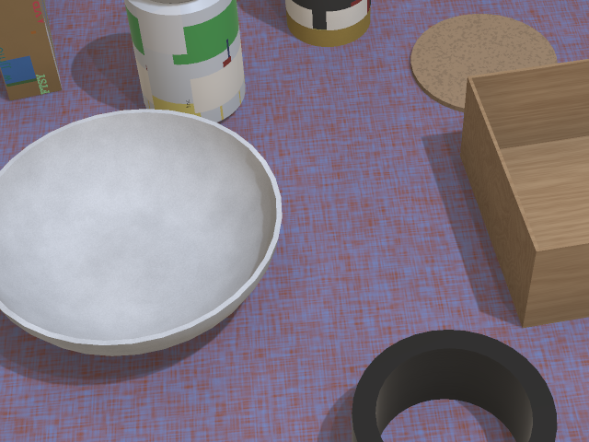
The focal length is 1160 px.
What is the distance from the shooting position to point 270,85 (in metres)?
0.79

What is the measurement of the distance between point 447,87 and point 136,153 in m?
0.21

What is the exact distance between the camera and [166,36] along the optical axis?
701 mm

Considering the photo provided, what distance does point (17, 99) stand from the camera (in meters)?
0.79

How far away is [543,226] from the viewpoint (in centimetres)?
69.4

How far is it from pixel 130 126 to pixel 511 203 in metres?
0.24

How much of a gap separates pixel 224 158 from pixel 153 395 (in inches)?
6.06

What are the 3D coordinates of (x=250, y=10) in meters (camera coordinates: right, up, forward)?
(-0.032, 0.153, 0.844)

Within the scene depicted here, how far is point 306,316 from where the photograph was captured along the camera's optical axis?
66.2 cm

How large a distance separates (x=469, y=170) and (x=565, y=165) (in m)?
0.06

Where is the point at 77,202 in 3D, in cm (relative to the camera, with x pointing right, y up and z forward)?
(-13.2, 1.2, 71.1)

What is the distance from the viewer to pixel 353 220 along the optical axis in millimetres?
708

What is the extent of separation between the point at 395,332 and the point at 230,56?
0.21 meters

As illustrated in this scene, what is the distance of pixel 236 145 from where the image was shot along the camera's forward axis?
27.21 inches

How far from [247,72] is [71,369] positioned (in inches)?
10.14

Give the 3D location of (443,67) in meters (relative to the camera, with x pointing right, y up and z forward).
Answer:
(0.101, 0.105, 0.789)

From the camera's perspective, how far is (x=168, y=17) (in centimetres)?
68.9

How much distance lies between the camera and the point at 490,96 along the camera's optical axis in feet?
2.30
